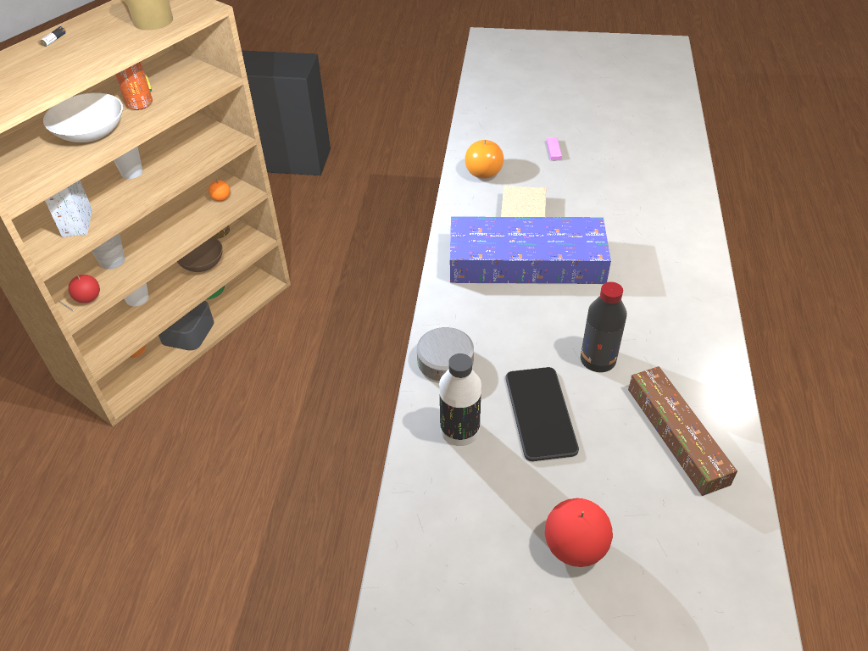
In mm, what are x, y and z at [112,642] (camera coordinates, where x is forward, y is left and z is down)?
(1828, 734, 722)

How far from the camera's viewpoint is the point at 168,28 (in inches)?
73.37

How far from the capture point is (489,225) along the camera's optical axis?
4.406 feet

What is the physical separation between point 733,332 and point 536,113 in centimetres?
67.2

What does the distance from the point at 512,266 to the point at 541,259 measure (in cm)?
4.7

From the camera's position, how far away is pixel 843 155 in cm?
303.4

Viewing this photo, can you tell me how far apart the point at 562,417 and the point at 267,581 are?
3.594ft

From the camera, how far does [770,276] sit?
8.515ft

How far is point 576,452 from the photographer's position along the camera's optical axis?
1.087 m

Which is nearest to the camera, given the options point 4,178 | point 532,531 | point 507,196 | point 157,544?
point 532,531

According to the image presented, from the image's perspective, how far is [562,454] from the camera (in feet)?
3.557

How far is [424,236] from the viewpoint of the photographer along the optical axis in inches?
108.81

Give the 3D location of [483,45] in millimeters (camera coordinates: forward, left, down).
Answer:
(1865, -115, -652)

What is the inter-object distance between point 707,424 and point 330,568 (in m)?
1.127

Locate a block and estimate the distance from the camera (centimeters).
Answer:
[553, 148], 155.9 centimeters

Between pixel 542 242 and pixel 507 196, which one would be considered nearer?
pixel 542 242

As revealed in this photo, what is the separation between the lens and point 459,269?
130.4 cm

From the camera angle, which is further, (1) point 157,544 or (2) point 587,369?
(1) point 157,544

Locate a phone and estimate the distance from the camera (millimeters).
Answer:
(541,414), 1129 millimeters
